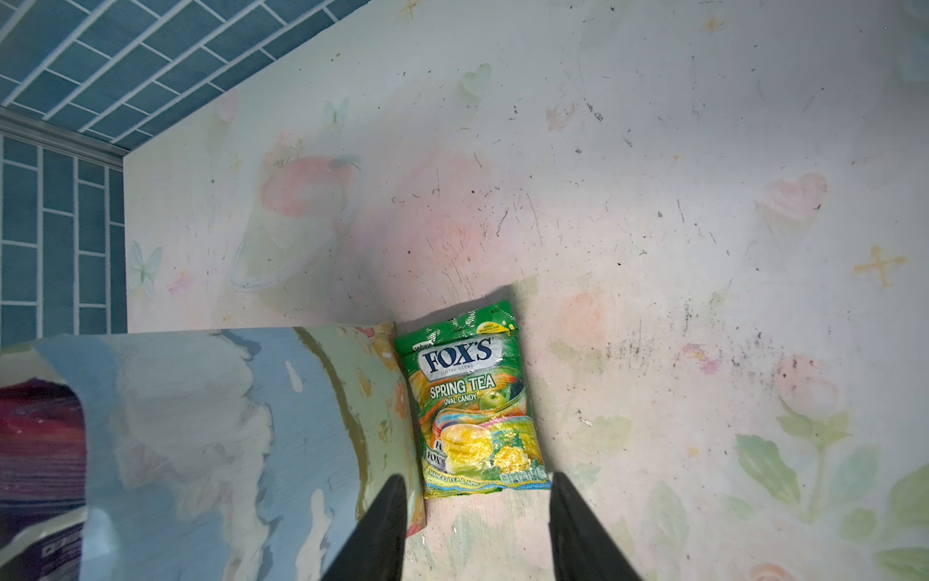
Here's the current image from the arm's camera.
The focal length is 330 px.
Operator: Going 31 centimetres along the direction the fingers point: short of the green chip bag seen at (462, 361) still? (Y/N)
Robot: N.
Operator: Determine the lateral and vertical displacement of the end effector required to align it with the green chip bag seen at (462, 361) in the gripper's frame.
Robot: Left by 0.6 centimetres; down by 9.7 centimetres.
